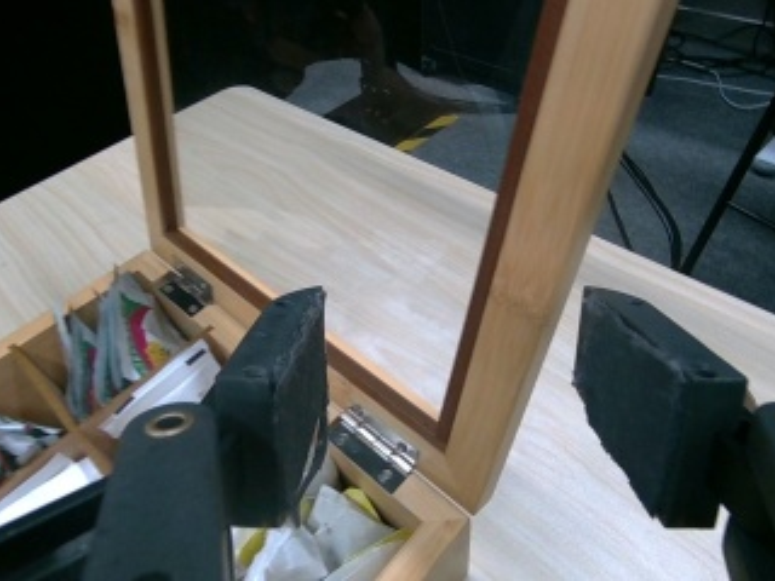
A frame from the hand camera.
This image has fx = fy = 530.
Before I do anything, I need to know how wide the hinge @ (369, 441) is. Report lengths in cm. about 1.8cm
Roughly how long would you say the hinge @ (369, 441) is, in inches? about 1.5in
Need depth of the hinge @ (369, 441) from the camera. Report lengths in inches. about 8.2in
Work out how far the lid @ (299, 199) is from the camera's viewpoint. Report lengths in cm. about 20.7cm
